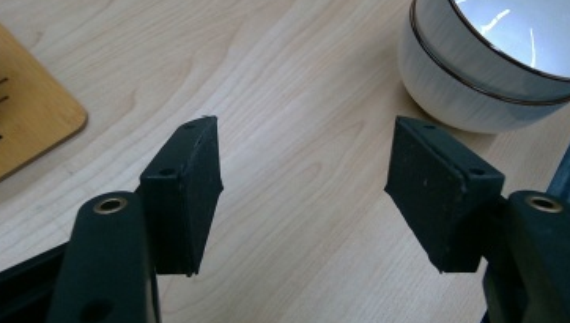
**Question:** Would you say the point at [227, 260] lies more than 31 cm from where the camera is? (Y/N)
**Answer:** N.

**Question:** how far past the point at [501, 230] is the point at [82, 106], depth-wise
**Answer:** Approx. 15.5 cm.

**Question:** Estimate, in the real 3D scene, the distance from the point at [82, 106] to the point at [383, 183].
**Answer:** Approx. 20.8 cm.

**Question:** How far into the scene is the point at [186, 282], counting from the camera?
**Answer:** Approx. 18.2 cm.

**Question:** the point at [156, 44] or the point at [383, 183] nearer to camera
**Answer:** The point at [383, 183].

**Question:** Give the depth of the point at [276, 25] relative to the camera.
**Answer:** Approx. 28.8 cm.

